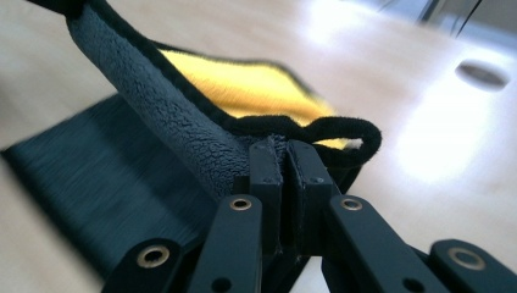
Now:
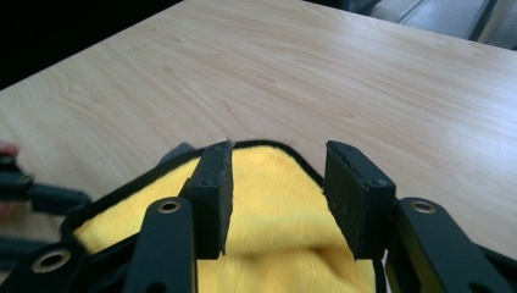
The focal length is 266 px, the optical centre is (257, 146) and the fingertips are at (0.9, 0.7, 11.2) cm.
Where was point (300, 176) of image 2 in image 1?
[290, 84]
